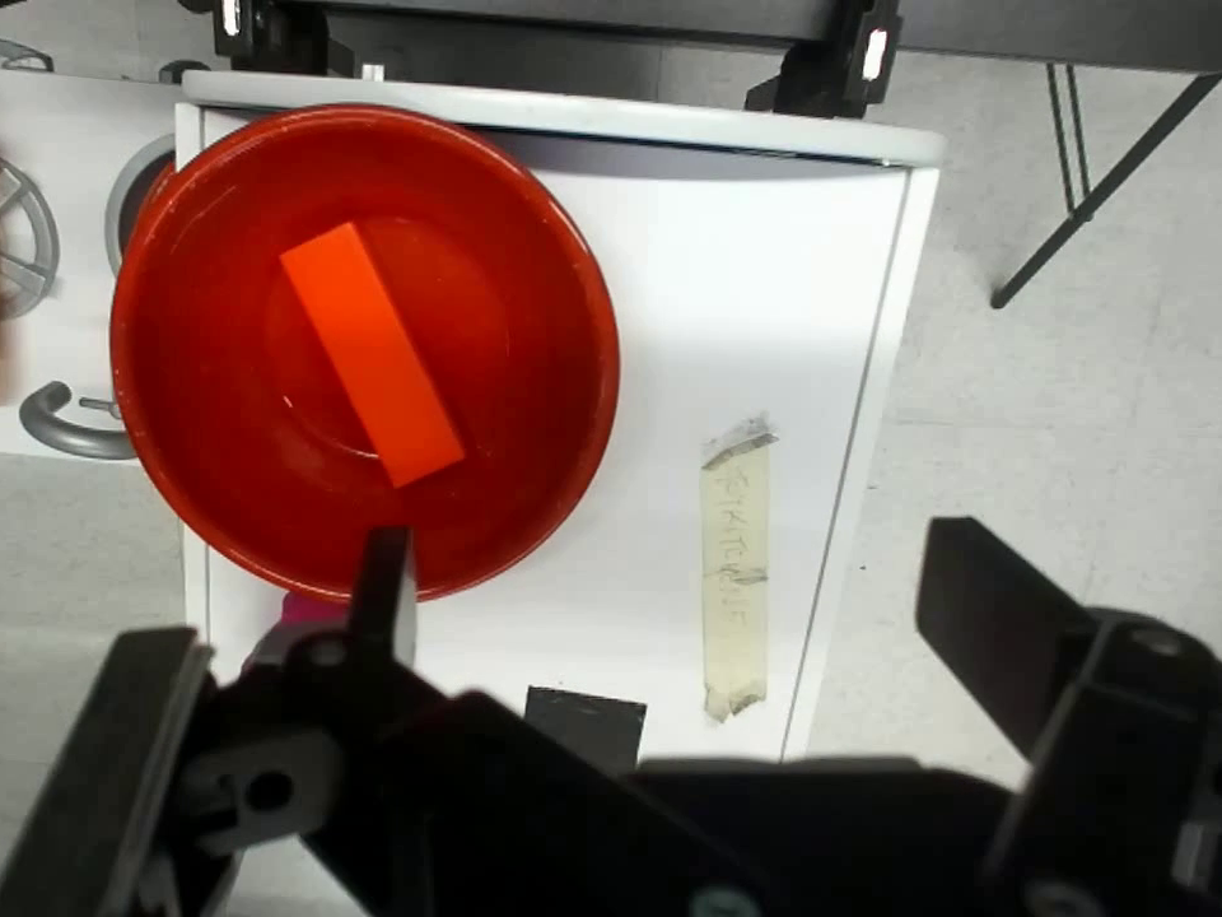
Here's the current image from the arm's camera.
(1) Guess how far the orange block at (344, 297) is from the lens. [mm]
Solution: 318 mm
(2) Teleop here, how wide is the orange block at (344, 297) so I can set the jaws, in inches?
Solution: 1.1 in
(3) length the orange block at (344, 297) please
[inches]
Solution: 3.5 in
